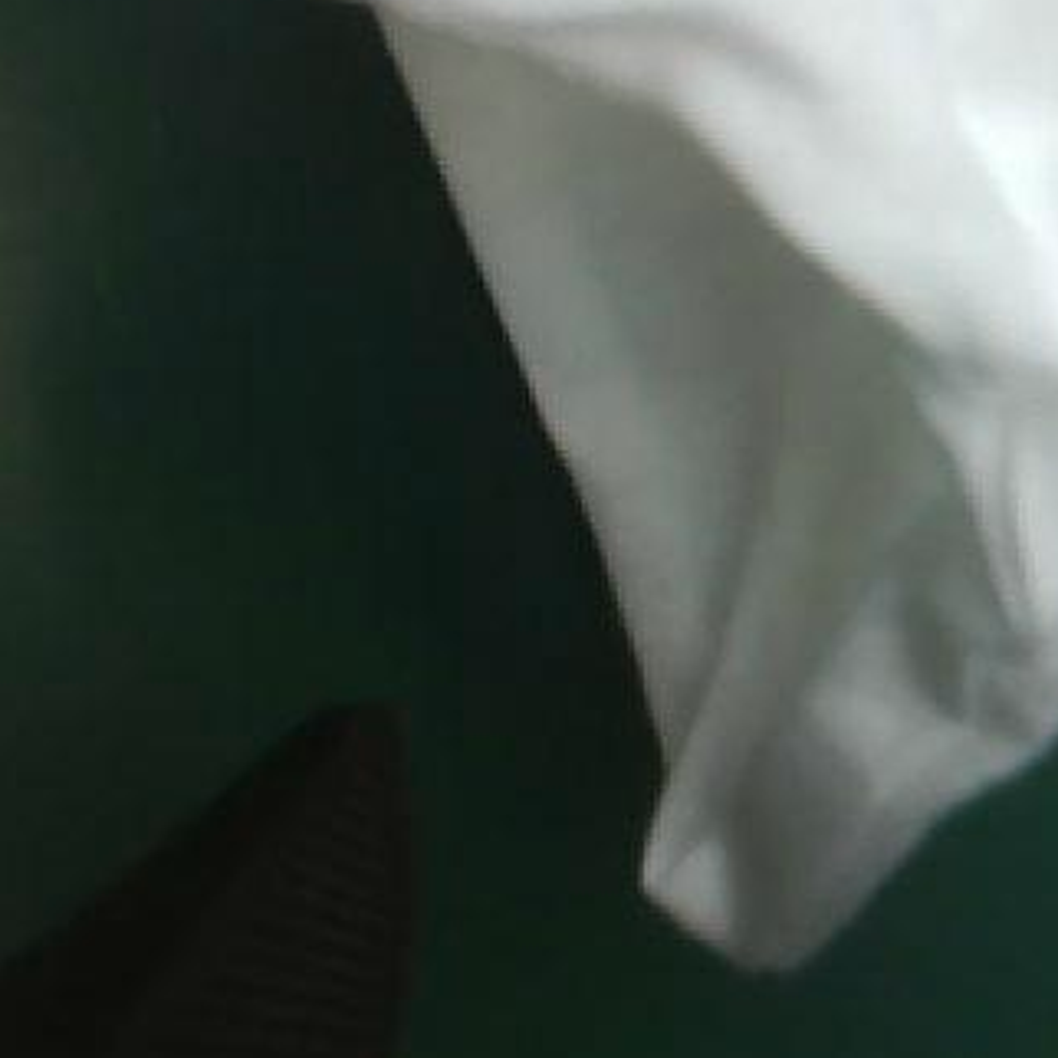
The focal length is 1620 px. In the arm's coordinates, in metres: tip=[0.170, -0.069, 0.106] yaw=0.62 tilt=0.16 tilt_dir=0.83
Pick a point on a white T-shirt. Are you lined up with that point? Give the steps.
White T-shirt: at (1016, 126)
Going straight down, the gripper lands at: (787, 818)
Error right in the image ≈ 0.010 m
Error up in the image ≈ 0.054 m
Image right, in the arm's axes = (cos(yaw), sin(yaw)) = (cos(0.62), sin(0.62)) = (0.814, 0.581)
Image up, in the arm's axes = (-sin(yaw), cos(yaw)) = (-0.581, 0.814)
Move = error right * image right + error up * image up = 0.010 * (0.814, 0.581) + 0.054 * (-0.581, 0.814) = (-0.023, 0.050) m
Goal = tip + move = (0.170, -0.069) + (-0.023, 0.050) = (0.147, -0.019) m
Distance to move = sqrt((-0.023)^2 + 0.050^2) = 0.055 m
Lined up (within 0.02 m)? 0.055 >= 0.02, so no
